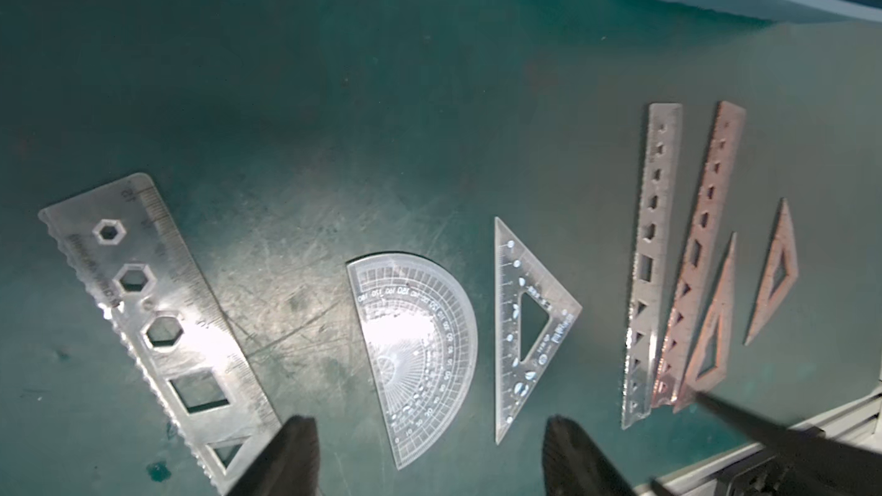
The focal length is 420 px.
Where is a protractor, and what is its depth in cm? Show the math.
Location: (418, 351)
Edge pixels: (370, 365), (477, 338)
Span in pixels = sqrt((477 - 370)^2 + (365 - 338)^2) = 110 px
Actual span ≈ 5.6 cm
Depth = focal length * actual span / span in pixels = 420 * 5.6 / 110 = 21.4 cm
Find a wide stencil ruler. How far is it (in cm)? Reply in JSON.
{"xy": [167, 310], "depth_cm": 14.7}
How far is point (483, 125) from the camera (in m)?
0.195
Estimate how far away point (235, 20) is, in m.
0.142
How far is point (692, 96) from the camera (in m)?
0.265
